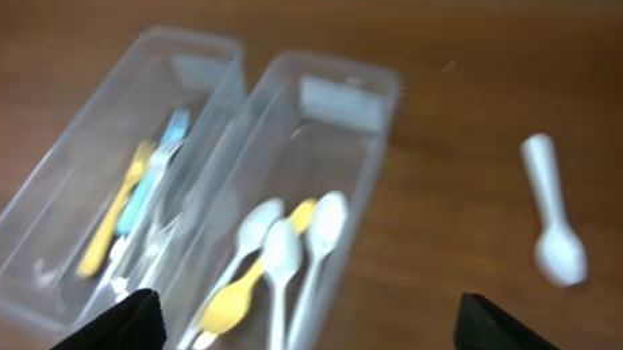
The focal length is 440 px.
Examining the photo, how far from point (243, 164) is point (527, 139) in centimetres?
30.7

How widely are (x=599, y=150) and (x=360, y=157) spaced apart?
24.6cm

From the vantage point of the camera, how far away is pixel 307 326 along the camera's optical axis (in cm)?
39.6

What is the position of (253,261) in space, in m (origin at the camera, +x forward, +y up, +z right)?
(0.431, -0.084, -0.057)

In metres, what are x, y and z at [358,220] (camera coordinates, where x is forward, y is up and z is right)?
(0.440, -0.045, 0.047)

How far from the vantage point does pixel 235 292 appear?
0.41 metres

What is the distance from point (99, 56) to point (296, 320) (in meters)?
0.46

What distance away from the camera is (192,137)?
50.4cm

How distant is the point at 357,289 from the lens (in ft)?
1.34

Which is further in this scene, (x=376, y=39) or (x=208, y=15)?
(x=208, y=15)

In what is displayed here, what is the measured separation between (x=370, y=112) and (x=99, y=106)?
0.915ft

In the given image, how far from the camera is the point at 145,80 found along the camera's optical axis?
488 mm

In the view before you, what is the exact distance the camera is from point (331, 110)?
480 millimetres

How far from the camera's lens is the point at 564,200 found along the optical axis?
16.89 inches

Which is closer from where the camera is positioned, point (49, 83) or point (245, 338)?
point (245, 338)

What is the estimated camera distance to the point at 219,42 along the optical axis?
0.46 meters

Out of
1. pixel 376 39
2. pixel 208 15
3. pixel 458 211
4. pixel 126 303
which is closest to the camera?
pixel 126 303

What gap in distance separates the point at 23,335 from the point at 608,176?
1.937 feet

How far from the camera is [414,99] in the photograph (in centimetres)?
50.7

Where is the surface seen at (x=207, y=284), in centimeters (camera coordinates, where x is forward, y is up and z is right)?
(42.5, -10.5, -10.0)

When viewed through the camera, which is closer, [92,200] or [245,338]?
[245,338]

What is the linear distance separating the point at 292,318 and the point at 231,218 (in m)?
0.12

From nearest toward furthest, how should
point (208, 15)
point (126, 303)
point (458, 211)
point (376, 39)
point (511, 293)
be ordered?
point (126, 303) < point (511, 293) < point (458, 211) < point (376, 39) < point (208, 15)
